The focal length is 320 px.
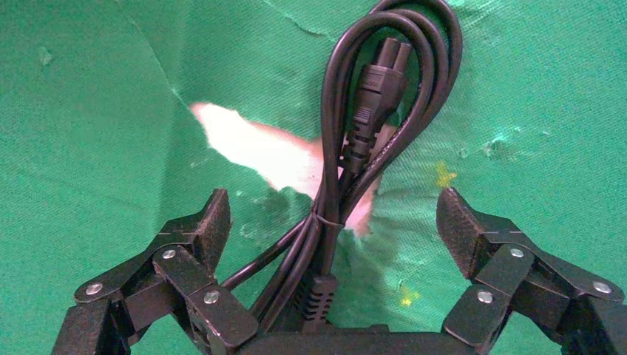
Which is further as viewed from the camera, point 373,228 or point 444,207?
point 373,228

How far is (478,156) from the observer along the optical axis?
0.538ft

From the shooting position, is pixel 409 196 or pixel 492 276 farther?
pixel 409 196

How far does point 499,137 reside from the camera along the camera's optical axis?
0.162m

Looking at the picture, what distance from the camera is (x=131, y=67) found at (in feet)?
0.529

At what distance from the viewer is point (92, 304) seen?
0.086m

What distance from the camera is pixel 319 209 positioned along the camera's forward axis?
0.510 feet

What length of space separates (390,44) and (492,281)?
0.100 m

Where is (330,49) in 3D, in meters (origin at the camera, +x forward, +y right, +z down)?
(0.156, 0.008, -0.064)

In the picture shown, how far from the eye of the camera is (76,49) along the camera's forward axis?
0.160 metres

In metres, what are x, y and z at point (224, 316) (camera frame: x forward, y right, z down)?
(0.080, -0.022, 0.034)

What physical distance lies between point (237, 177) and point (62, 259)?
0.121 metres

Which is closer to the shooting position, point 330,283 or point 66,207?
point 330,283

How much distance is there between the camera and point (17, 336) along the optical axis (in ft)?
0.677

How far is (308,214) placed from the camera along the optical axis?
16.2cm

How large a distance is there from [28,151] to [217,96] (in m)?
0.111

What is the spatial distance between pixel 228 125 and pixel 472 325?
0.139m

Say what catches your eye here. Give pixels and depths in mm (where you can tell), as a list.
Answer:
- power cord (347, 184)
- pale tear (259, 149): 170 mm
